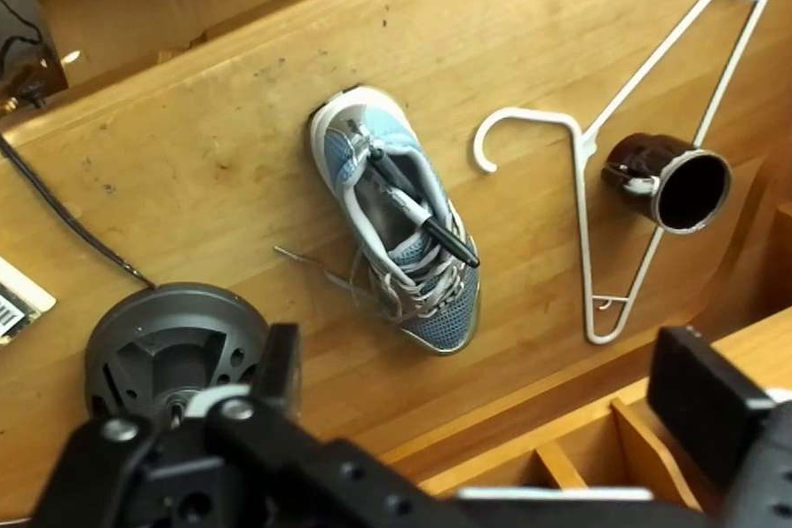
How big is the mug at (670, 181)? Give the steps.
True span ≈ 10.5 cm
Edge pixels: (611, 152), (721, 207)
Span in the image = √((721 − 611)² + (207 − 152)²) = 123 px
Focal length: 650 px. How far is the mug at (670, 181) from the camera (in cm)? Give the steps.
Depth = focal length × true span ÷ span in the image = 650 × 10.5 ÷ 123 = 55.5 cm
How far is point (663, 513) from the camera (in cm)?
9.3
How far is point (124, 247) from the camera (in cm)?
54.8
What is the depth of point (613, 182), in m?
0.590
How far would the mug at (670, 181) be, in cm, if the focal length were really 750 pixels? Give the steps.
Depth = focal length × true span ÷ span in the image = 750 × 10.5 ÷ 123 = 64.0 cm
